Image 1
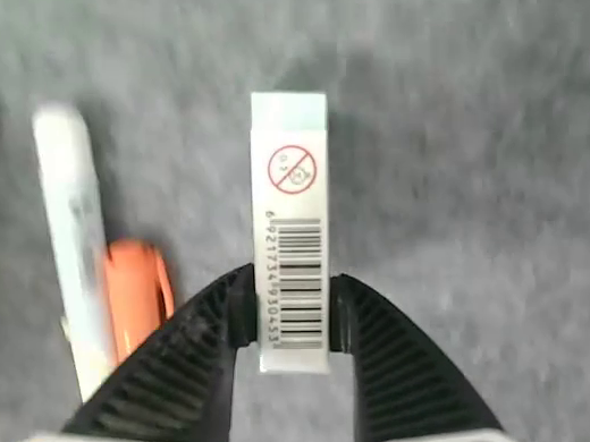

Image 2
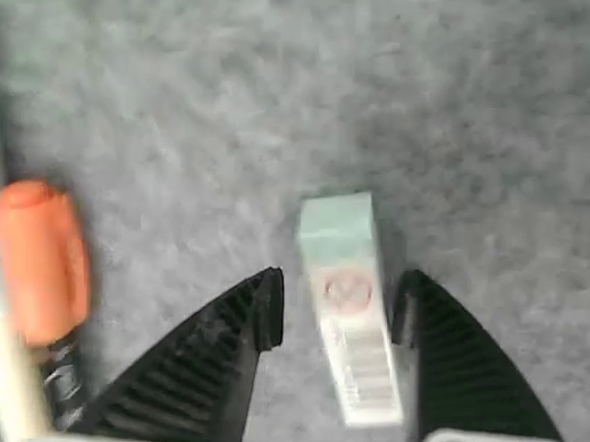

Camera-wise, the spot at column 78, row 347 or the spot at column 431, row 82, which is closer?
spot at column 431, row 82

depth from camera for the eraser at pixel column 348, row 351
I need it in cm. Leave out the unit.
12.6

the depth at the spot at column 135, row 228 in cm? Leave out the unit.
13.1

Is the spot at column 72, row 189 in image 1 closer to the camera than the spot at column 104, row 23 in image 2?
No.

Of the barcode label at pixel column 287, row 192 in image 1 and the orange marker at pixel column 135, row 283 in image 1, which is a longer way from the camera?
orange marker

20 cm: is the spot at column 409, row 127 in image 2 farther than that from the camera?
No.

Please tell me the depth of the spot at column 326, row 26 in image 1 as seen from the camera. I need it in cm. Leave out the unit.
12.0

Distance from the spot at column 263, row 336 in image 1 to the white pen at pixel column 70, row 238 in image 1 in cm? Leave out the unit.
5.7

